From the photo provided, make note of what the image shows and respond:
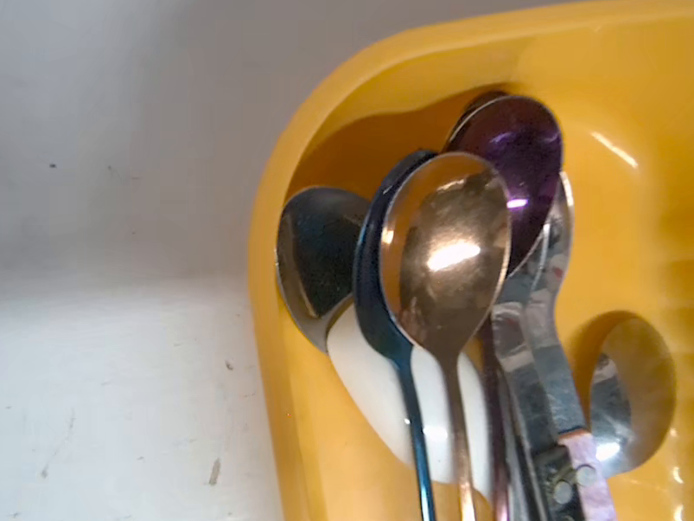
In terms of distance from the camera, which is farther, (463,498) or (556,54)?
(463,498)

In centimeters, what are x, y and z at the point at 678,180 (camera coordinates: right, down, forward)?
(10.9, -2.5, 20.7)

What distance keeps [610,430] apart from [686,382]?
3.8 centimetres

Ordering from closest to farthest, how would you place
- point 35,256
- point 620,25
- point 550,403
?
1. point 620,25
2. point 35,256
3. point 550,403

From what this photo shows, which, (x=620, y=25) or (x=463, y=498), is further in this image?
(x=463, y=498)

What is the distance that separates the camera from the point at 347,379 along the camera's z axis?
174 millimetres

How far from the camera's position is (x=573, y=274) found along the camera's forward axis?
211 millimetres

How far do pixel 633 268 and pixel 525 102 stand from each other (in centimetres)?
8.6

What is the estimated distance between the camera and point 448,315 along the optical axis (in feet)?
0.56

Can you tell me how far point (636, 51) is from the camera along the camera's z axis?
15.7 cm

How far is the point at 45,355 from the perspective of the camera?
16.7 cm

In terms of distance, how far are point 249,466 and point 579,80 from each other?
0.14m

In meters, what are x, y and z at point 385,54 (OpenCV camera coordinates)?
(0.008, -0.041, 0.126)

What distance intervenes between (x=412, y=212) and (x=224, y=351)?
7.3 centimetres

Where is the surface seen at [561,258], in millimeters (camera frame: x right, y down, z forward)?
(67, 0, 193)

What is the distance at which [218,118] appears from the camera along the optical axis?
0.18 meters

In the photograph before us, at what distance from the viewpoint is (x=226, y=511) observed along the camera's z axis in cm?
18.2

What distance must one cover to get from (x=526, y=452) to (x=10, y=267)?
165 millimetres

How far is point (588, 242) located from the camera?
213mm

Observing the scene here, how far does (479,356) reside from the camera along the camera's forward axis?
18.5 cm

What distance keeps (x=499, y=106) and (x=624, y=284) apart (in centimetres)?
9.1

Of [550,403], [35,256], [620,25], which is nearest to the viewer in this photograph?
[620,25]

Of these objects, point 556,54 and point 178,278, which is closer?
point 556,54
